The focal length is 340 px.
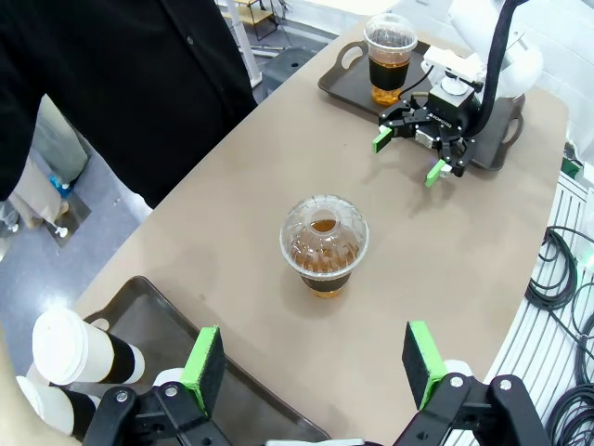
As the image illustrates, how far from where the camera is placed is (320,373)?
422 millimetres

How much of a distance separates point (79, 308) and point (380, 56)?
68.0 cm

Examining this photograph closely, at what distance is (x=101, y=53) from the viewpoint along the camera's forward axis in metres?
0.39

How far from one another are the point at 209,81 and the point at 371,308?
0.47m

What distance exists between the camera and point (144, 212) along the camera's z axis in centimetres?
161.1

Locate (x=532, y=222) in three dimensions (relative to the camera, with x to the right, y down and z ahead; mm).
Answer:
(402, -9, 476)

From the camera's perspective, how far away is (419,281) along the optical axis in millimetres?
461

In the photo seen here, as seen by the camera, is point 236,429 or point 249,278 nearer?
point 236,429

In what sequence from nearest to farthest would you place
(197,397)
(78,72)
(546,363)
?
(197,397)
(78,72)
(546,363)

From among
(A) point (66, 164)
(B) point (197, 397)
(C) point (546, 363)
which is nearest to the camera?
(B) point (197, 397)

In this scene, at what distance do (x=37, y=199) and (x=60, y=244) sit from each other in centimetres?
30.4

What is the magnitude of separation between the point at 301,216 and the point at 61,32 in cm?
43.0

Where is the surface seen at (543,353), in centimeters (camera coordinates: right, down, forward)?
(48.3, 24.5, 49.9)

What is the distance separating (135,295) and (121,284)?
0.04m

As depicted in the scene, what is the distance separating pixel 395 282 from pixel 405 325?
65mm

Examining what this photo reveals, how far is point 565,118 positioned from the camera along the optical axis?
56.8 cm

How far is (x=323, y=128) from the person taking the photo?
60.6 cm

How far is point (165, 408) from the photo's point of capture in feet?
0.28

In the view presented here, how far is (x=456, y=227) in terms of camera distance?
19.32 inches

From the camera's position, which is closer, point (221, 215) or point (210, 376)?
point (210, 376)

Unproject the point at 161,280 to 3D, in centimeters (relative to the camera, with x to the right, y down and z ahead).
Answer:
(-21.6, 8.3, 50.6)

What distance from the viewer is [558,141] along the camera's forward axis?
54.2cm
